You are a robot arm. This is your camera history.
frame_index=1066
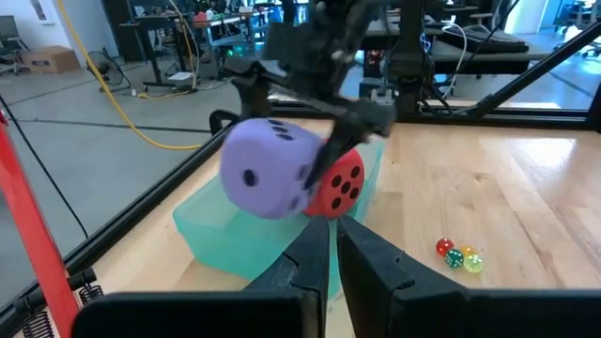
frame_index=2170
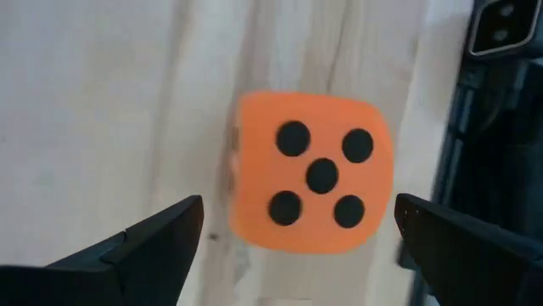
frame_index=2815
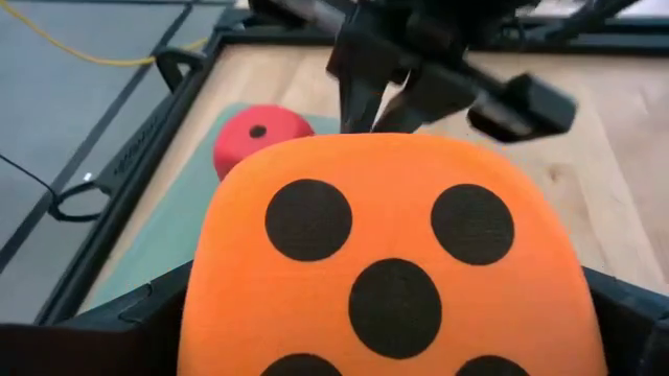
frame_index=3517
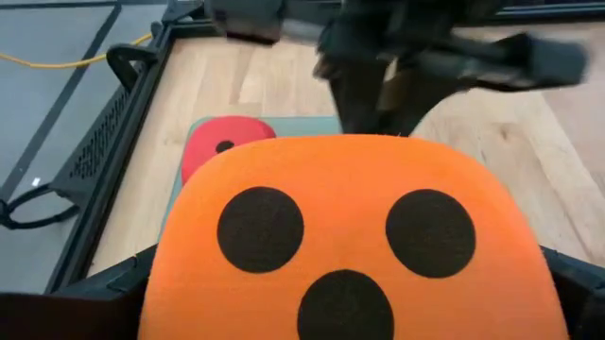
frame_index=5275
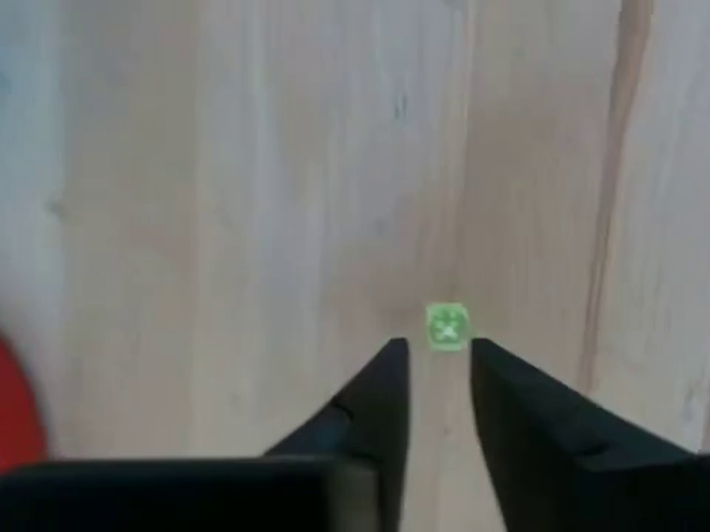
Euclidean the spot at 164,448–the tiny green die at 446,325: 0.4 ft
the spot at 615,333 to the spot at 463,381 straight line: 0.2 ft
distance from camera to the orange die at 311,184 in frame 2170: 0.4 ft
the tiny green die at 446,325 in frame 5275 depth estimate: 0.5 ft
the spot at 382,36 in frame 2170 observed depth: 0.7 ft
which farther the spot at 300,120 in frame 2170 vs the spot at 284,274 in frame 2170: the spot at 284,274 in frame 2170
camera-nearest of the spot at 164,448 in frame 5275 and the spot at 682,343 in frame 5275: the spot at 682,343 in frame 5275
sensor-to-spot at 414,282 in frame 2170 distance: 0.8 ft
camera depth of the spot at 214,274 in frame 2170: 0.7 ft
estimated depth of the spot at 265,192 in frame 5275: 0.5 ft
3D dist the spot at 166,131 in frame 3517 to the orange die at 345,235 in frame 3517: 1.3 ft
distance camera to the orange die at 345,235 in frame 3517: 0.2 ft
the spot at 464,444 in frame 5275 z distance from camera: 0.6 ft
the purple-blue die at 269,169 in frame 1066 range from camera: 0.9 ft
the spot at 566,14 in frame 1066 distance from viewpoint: 14.3 ft
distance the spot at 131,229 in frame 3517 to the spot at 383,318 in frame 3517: 1.1 ft
